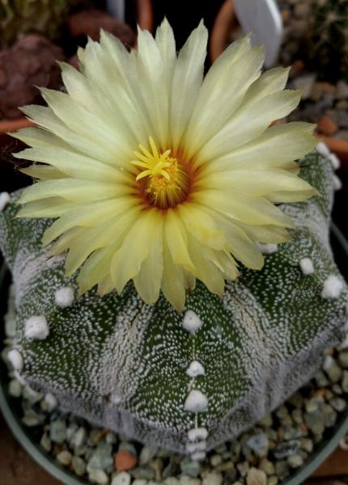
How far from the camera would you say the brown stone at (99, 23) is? approximately 318 millimetres
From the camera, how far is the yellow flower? approximately 200 millimetres
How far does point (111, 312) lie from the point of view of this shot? approximately 222 millimetres
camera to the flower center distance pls approximately 201 millimetres
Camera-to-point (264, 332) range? approximately 225 millimetres
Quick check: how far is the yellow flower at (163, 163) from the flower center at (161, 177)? approximately 3 millimetres
